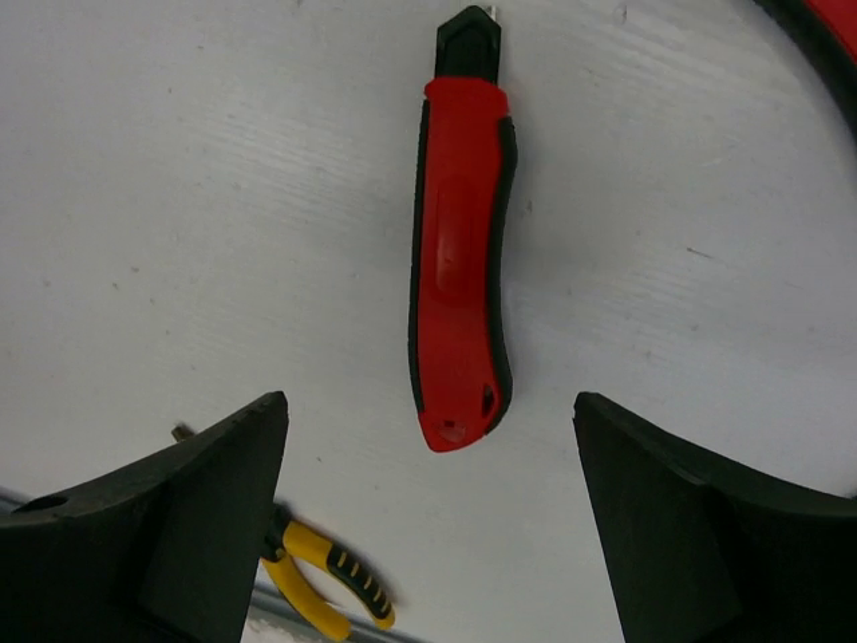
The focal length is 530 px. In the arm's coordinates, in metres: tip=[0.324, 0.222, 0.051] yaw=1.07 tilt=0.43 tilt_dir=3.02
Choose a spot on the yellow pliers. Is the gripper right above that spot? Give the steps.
Yellow pliers: pixel (289, 541)
Going straight down, the gripper lands at: (452, 329)
Gap right in the image ~ -0.088 m
Gap up in the image ~ -0.138 m
Image right, in the arm's axes = (cos(yaw), sin(yaw)) = (cos(1.07), sin(1.07)) = (0.480, 0.877)
Image up, in the arm's axes = (-sin(yaw), cos(yaw)) = (-0.877, 0.480)
Move = gap right * image right + gap up * image up = -0.088 * (0.480, 0.877) + (-0.138) * (-0.877, 0.480) = (0.079, -0.143) m
New position = tip + move = (0.324, 0.222) + (0.079, -0.143) = (0.403, 0.079) m
Distance to move = sqrt(0.079**2 + (-0.143)**2) = 0.163 m
Lined up (within 0.02 m)? 0.163 >= 0.02, so no
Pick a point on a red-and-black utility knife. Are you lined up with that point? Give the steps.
Red-and-black utility knife: pixel (469, 153)
Going straight down, the gripper lands at: (452, 329)
Gap right in the image ~ 0.005 m
Gap up in the image ~ 0.062 m
Image right, in the arm's axes = (cos(yaw), sin(yaw)) = (cos(1.07), sin(1.07)) = (0.480, 0.877)
Image up, in the arm's axes = (-sin(yaw), cos(yaw)) = (-0.877, 0.480)
Move = gap right * image right + gap up * image up = 0.005 * (0.480, 0.877) + 0.062 * (-0.877, 0.480) = (-0.052, 0.034) m
New position = tip + move = (0.324, 0.222) + (-0.052, 0.034) = (0.272, 0.256) m
Distance to move = sqrt((-0.052)**2 + 0.034**2) = 0.062 m
Lined up (within 0.02 m)? 0.062 >= 0.02, so no
